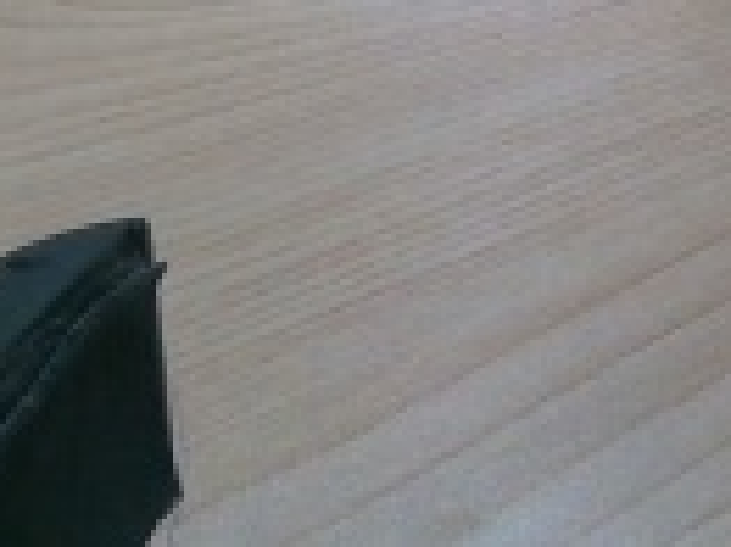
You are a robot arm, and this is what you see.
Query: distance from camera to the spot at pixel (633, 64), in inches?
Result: 8.6 inches
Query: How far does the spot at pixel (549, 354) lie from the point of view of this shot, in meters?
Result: 0.186 meters
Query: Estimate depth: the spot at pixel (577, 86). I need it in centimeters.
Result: 21.6 centimeters
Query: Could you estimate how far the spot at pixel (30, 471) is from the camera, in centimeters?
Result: 7.8 centimeters
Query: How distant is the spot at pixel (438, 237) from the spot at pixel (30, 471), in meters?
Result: 0.125 meters
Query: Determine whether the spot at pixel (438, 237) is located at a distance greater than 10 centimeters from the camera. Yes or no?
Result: yes
